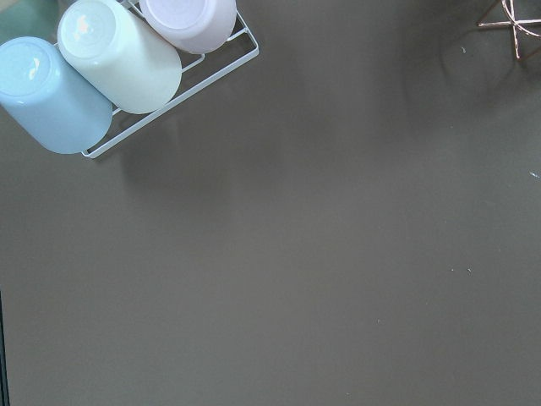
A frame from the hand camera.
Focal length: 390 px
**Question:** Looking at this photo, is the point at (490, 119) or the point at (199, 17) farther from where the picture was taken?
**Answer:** the point at (490, 119)

